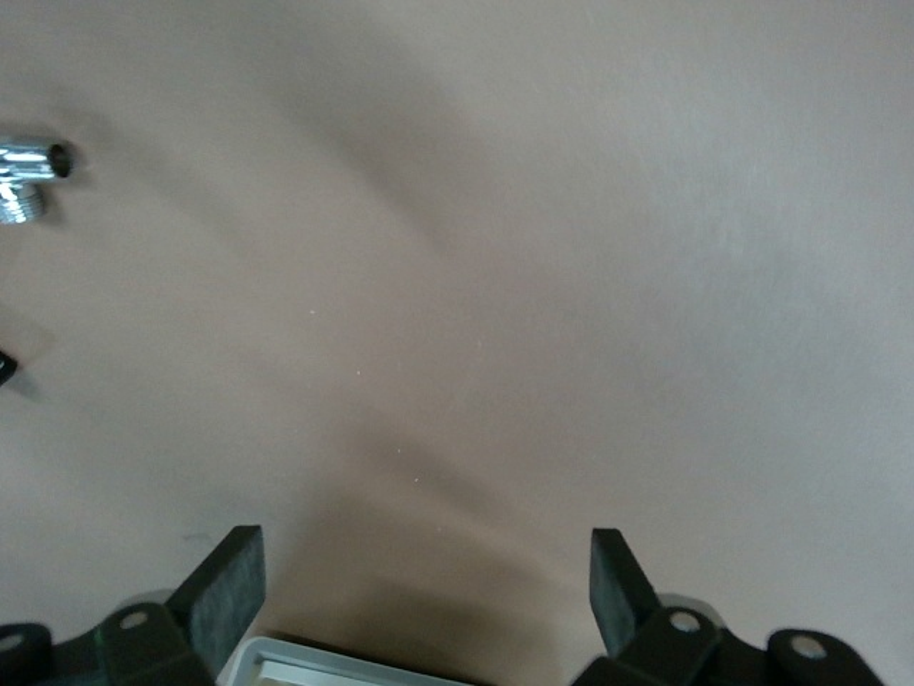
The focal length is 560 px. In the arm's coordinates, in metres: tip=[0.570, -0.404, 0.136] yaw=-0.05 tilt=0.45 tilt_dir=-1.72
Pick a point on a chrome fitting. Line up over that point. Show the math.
Chrome fitting: pixel (29, 172)
Spot straight below the gripper: (452, 327)
Offset right in the picture ≈ -0.181 m
Offset up in the picture ≈ 0.084 m
Picture right, in the arm's axes = (cos(yaw), sin(yaw)) = (cos(-0.05), sin(-0.05)) = (0.999, -0.050)
Picture up, in the arm's axes = (-sin(yaw), cos(yaw)) = (0.050, 0.999)
Move = offset right × picture right + offset up × picture up = -0.181 × (0.999, -0.050) + 0.084 × (0.050, 0.999) = (-0.177, 0.093) m
New position = tip + move = (0.570, -0.404) + (-0.177, 0.093) = (0.393, -0.311) m
Length of the move = √((-0.177)² + 0.093²) = 0.200 m
Lined up before the move (within 0.02 m)? 0.200 ≥ 0.02, so no
